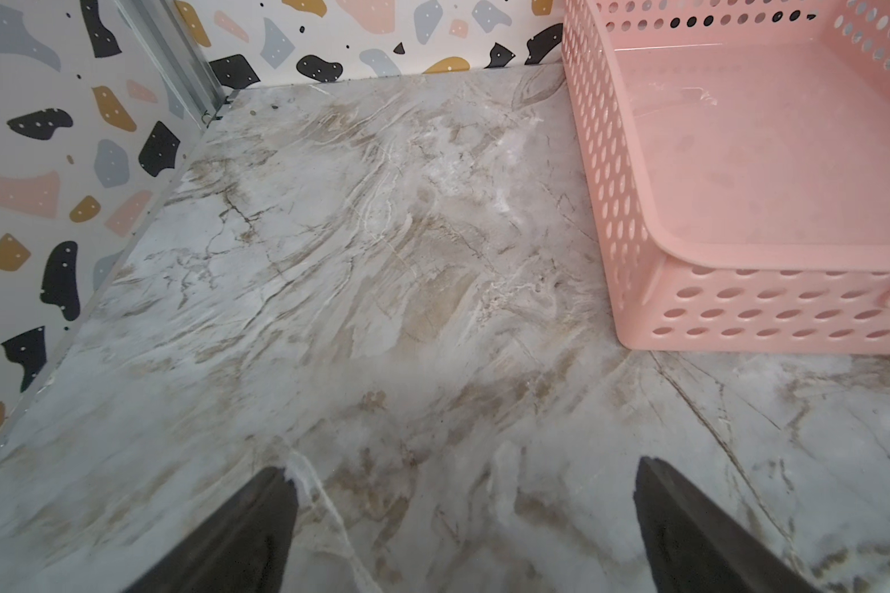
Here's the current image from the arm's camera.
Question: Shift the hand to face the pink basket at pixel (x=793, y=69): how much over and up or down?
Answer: right 28.1 cm and up 7.8 cm

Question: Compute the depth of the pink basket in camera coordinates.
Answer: 32.8 cm

